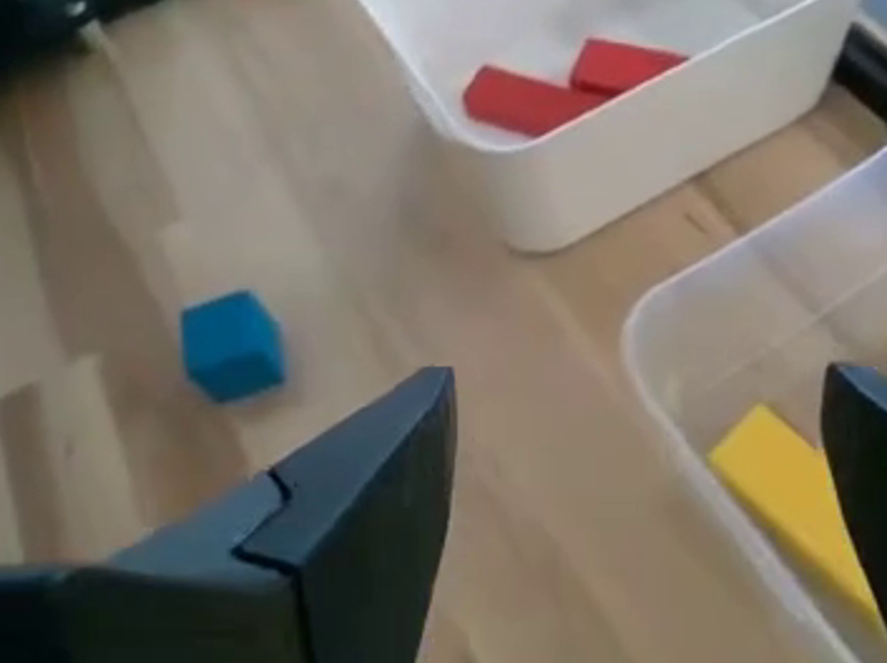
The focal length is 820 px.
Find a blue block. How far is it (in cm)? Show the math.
Pixel: (234, 355)
Endpoints: (216, 298), (248, 396)
Span in the image = √((248 - 216)² + (396 - 298)²) = 103 px
Physical span ≈ 4.2 cm
Depth = focal length × physical span / span in the image = 820 × 4.2 / 103 = 33.4 cm
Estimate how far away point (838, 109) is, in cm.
39.4
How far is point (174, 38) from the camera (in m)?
0.468
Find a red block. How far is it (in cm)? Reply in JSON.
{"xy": [614, 66], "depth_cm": 39.8}
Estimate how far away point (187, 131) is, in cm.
42.7
